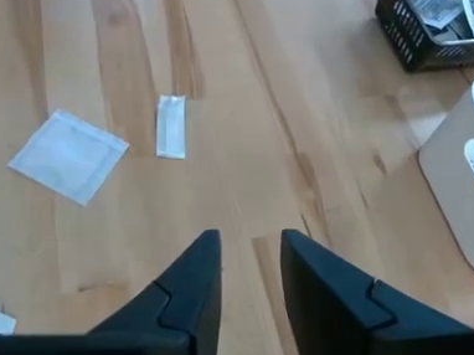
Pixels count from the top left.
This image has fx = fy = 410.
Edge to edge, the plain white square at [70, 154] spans 65 mm.
